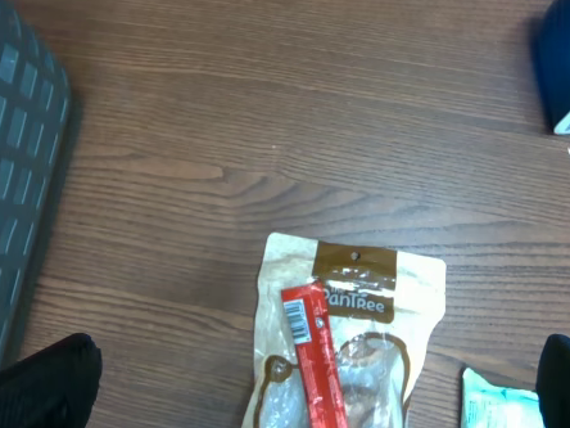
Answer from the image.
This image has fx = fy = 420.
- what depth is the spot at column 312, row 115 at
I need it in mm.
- 385 mm
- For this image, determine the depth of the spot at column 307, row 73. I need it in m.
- 0.39 m
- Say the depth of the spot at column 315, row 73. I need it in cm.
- 39 cm
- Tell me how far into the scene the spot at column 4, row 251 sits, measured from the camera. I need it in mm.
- 299 mm
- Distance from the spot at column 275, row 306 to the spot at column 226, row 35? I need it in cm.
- 26 cm
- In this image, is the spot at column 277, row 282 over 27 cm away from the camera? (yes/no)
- yes
